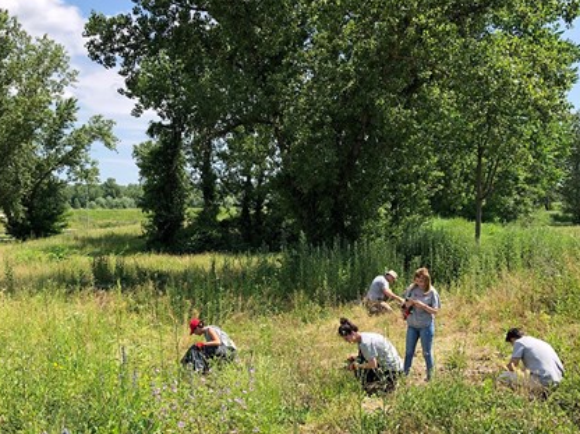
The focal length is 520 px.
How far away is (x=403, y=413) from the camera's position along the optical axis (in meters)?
5.57

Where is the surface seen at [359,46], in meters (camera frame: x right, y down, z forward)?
(1.75, -4.42, 14.19)

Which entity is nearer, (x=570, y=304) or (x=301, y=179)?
(x=570, y=304)

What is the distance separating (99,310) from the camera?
10009mm

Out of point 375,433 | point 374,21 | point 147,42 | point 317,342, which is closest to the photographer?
point 375,433

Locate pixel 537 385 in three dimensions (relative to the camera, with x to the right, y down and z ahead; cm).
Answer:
(293, 202, 650)

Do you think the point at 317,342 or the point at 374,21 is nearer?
the point at 317,342

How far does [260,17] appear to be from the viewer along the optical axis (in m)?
15.2

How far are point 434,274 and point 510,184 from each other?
1533 cm

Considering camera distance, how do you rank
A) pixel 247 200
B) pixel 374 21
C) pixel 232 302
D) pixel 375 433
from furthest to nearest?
pixel 247 200, pixel 374 21, pixel 232 302, pixel 375 433

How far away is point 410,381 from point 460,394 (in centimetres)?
132

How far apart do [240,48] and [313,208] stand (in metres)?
5.19

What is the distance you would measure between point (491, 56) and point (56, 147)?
3419 centimetres

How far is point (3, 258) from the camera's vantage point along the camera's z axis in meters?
20.9

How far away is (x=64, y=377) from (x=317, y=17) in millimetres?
12074

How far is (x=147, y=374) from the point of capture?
5629mm

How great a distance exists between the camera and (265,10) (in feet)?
49.9

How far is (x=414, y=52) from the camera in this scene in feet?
45.3

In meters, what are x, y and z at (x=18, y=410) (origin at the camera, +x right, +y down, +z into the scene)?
(-2.85, 2.04, 5.14)

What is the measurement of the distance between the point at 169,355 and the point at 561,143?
2633 centimetres

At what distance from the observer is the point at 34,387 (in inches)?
216

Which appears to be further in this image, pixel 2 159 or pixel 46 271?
pixel 2 159

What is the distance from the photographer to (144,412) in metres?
4.47
